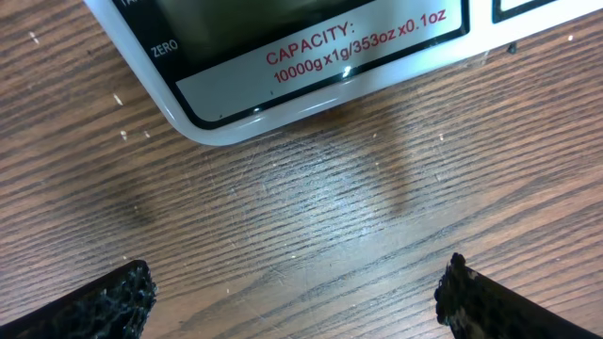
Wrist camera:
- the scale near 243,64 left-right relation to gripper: Left
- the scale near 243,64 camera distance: 6.8 centimetres
